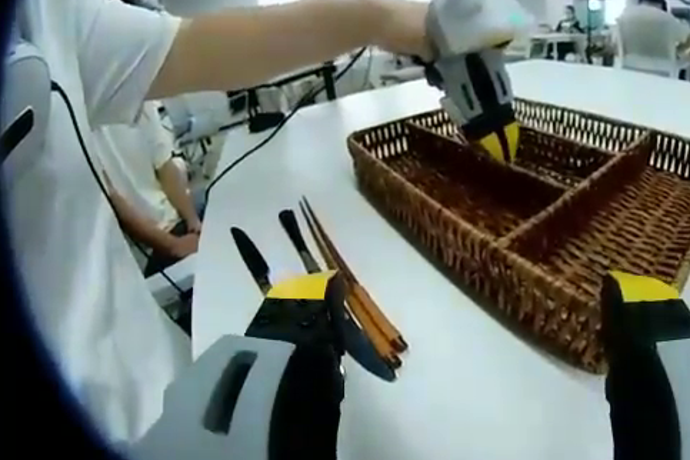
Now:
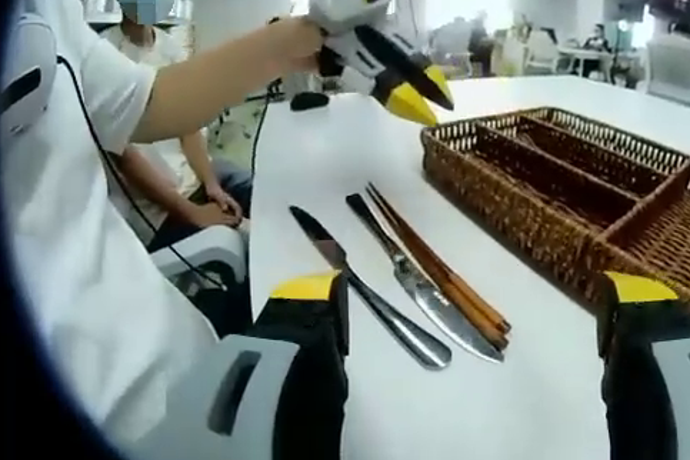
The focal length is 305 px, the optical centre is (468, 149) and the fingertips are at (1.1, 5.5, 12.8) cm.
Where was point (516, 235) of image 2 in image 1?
[428, 240]
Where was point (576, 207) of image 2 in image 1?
[501, 204]
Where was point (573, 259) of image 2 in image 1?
[478, 266]
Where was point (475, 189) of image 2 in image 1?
[391, 194]
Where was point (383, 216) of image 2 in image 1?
[309, 230]
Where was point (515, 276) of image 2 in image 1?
[424, 286]
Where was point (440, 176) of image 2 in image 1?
[366, 183]
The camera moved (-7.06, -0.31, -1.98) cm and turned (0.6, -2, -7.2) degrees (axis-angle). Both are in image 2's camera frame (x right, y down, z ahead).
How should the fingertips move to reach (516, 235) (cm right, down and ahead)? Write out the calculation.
Same point in image 1: (428, 240)
Lens distortion: small
Without the rotation = (428, 240) rotated by (-0.6, 2, 7.2) degrees = (427, 238)
Disparity in x = 427 - 516 = -89 px
Pixels from centre = 427 - 468 = -41 px
Depth = (focal length · move right - pixels from centre · move ahead) / disparity = (305 · (-7.06) - (-41) · (-1.98)) / (-89) = (-2153.3 - 81.18) / (-89) = -2234.48 / (-89) = 25.1 cm
Right of the camera ≈ 4.1 cm
Down from the camera ≈ 7.3 cm
Offset = (right, down, depth) - fingertips = (4.1, 7.3, 25.1) - (1.1, 5.5, 12.8) = (3.0, 1.8, 12.3) cm
Is that point where the fingertips would close? no
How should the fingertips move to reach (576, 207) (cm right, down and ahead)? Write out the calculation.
Same point in image 1: (501, 204)
Lens distortion: too large to triangulate
Depth ≈ 28.4 cm
Right of the camera ≈ 10.7 cm
Down from the camera ≈ 5.8 cm
Offset = (right, down, depth) - fingertips = (10.7, 5.8, 28.4) - (1.1, 5.5, 12.8) = (9.6, 0.3, 15.6) cm
Is that point where the fingertips would close? no
